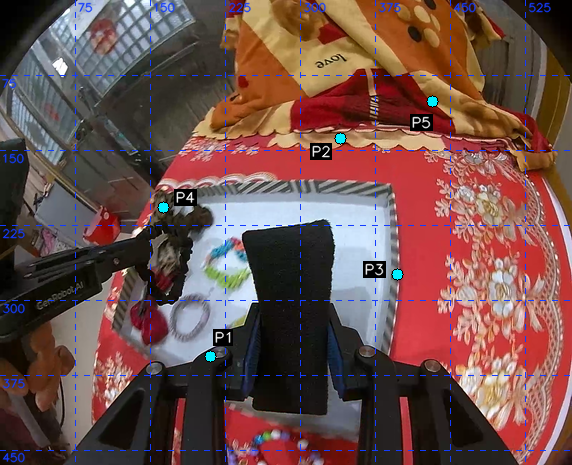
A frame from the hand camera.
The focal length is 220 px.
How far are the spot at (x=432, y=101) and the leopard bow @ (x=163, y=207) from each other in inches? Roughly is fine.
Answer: 18 inches
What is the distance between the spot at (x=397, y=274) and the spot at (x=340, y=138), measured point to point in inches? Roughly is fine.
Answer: 9 inches
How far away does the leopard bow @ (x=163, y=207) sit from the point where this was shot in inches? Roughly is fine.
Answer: 11 inches
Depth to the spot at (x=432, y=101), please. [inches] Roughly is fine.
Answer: 9 inches
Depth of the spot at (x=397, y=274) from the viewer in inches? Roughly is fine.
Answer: 6 inches
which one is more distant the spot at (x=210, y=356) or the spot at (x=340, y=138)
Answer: the spot at (x=340, y=138)
